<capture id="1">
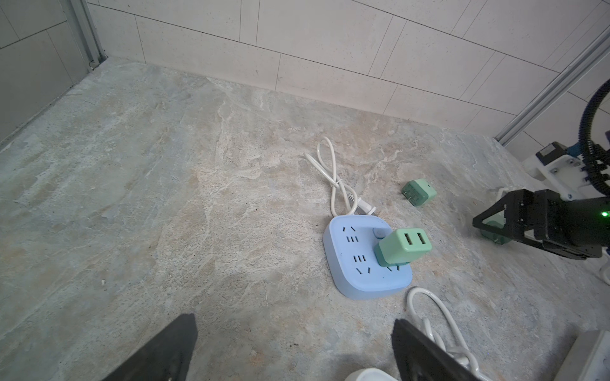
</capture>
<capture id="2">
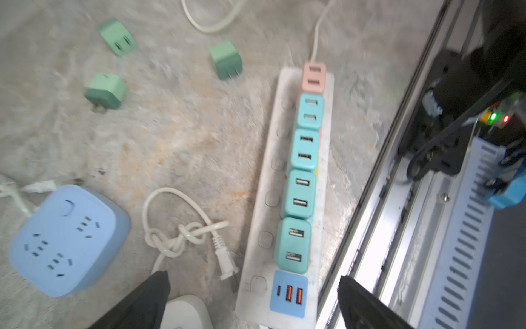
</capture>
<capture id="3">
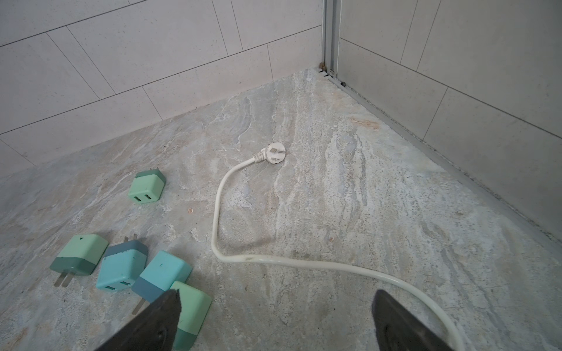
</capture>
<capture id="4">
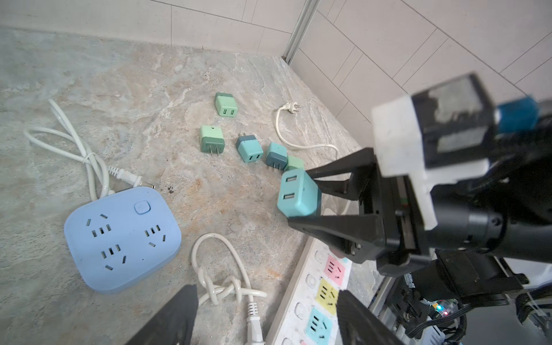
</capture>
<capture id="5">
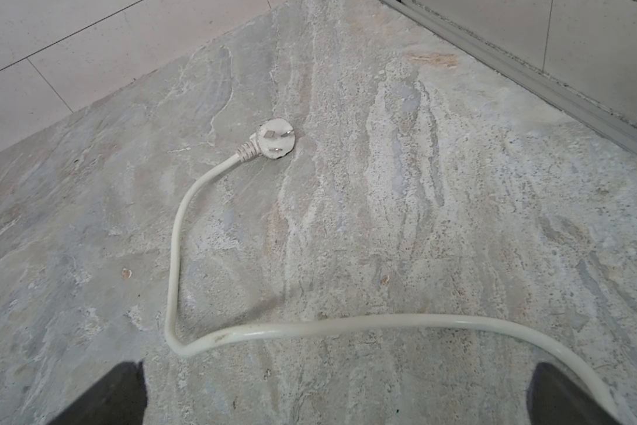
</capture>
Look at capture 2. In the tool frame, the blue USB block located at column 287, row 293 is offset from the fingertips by 0.04 m right, 0.09 m down and 0.05 m forward.
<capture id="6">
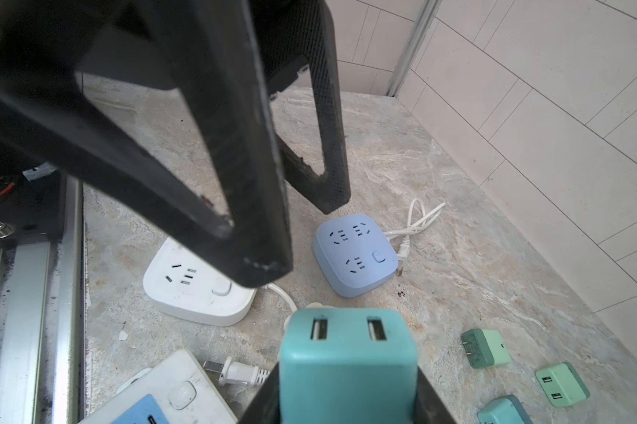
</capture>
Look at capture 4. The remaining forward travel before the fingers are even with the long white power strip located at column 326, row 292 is 0.12 m.
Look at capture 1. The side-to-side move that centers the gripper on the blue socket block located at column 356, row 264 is 0.07 m right.
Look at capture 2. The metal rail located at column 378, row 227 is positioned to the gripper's right.
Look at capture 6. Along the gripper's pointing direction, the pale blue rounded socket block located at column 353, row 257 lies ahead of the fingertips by 0.20 m.
